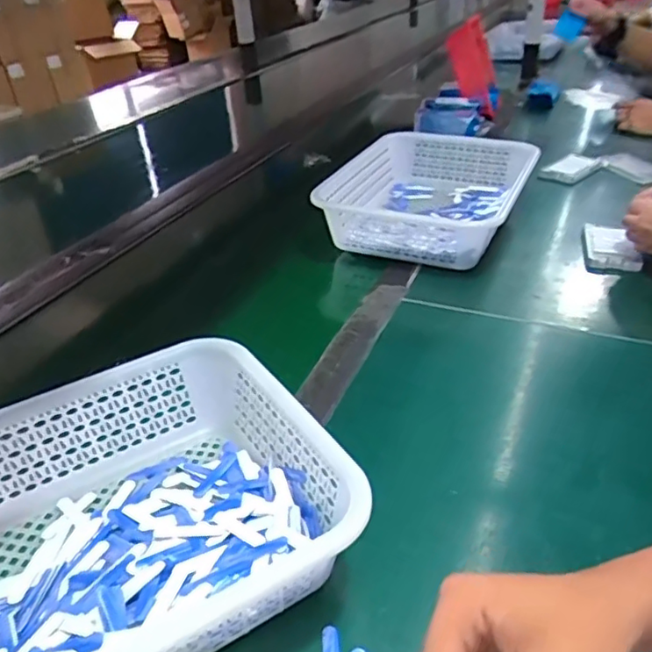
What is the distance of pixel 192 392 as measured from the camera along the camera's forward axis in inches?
21.40

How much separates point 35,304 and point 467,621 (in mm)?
740

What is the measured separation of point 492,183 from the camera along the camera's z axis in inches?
42.25

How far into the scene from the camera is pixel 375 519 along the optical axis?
460 mm

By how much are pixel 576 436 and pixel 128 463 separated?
0.41 meters

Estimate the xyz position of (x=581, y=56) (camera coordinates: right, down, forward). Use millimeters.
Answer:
(996, -1048, 2331)

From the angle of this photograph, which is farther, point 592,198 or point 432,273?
point 592,198

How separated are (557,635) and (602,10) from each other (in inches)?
71.06

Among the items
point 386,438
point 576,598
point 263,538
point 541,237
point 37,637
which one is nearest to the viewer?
point 576,598

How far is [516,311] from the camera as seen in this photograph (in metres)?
0.71

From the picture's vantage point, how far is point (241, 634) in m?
0.37

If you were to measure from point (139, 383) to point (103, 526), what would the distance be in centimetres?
12.2

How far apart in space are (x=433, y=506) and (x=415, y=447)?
0.07m

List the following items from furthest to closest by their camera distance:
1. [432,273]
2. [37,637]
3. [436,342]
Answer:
[432,273], [436,342], [37,637]

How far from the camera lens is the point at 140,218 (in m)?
1.11

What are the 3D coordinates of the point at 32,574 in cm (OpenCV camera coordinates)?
(-21.4, 18.2, 43.3)

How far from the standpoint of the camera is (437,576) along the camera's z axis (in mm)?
415

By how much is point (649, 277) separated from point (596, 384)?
10.66 inches

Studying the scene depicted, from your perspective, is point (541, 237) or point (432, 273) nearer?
point (432, 273)

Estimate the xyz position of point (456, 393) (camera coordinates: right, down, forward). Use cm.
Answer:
(13.2, 6.8, 59.3)

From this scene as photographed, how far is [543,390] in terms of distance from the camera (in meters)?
0.59

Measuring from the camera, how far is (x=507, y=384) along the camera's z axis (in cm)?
59.6

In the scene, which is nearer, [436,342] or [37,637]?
[37,637]
